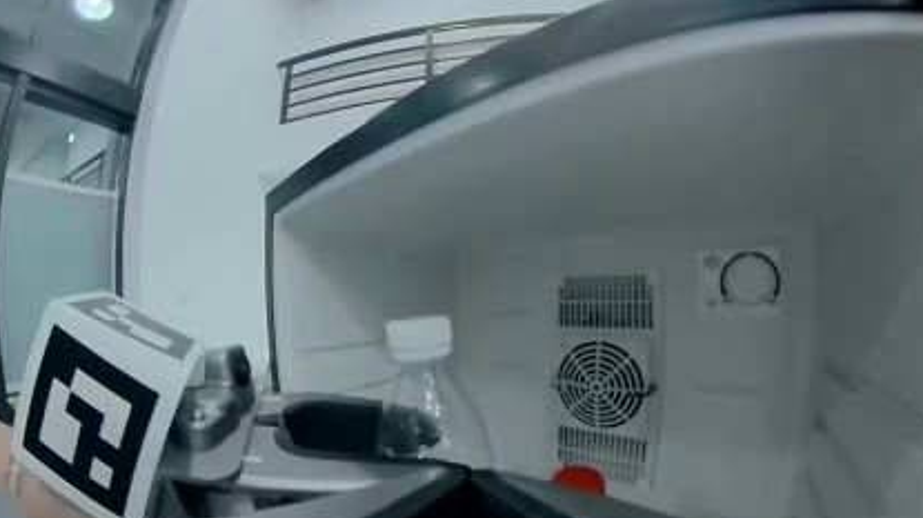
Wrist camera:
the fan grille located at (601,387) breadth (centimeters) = 8.2
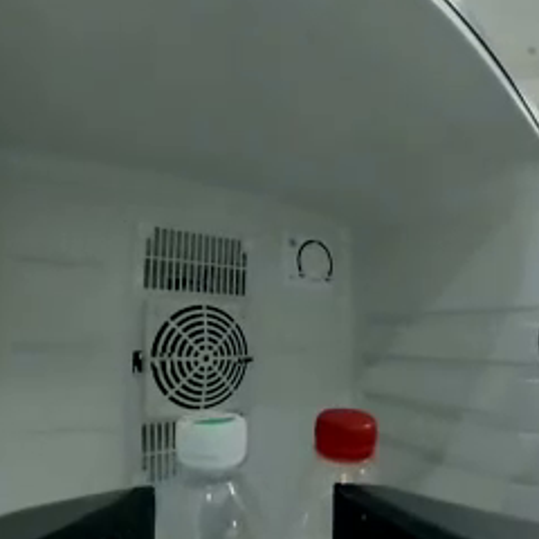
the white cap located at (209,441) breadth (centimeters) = 3.0
